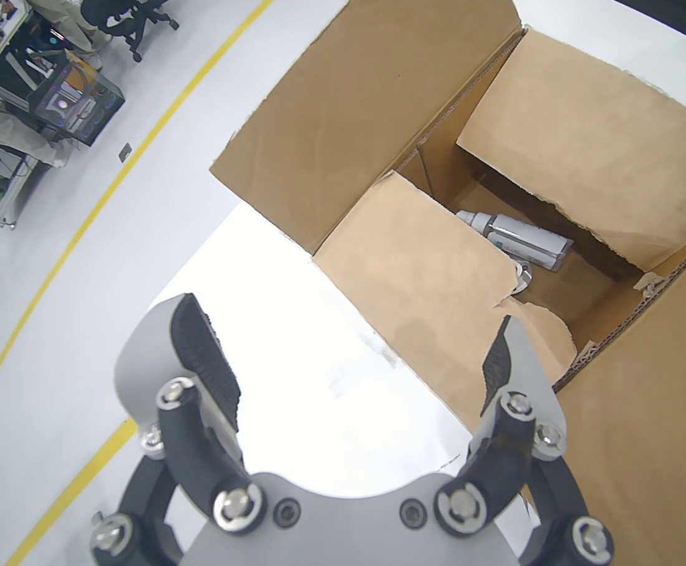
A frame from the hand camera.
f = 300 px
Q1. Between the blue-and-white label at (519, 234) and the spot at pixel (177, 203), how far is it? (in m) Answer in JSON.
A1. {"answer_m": 1.80}

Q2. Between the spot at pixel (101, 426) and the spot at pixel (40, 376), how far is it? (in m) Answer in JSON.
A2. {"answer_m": 0.81}

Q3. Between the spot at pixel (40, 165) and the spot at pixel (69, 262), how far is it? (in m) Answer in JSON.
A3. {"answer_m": 1.38}

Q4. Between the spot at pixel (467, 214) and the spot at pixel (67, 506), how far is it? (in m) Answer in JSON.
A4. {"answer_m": 2.47}

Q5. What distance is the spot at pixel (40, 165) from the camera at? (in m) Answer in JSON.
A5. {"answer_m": 2.61}

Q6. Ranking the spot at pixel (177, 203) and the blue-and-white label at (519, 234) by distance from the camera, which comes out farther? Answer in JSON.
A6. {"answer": "spot at pixel (177, 203)"}

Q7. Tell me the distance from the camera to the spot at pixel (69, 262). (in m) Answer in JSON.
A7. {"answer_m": 2.01}

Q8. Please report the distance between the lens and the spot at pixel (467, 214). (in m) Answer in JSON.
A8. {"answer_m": 0.39}

